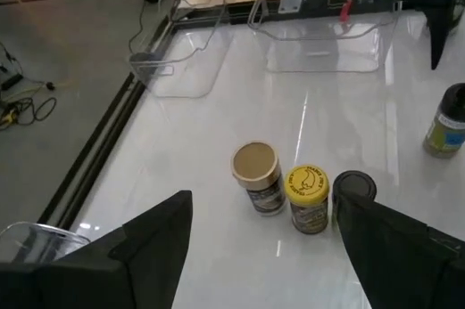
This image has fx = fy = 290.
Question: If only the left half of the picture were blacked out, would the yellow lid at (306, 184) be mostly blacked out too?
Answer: No

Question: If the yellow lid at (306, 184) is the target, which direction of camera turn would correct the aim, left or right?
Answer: Right

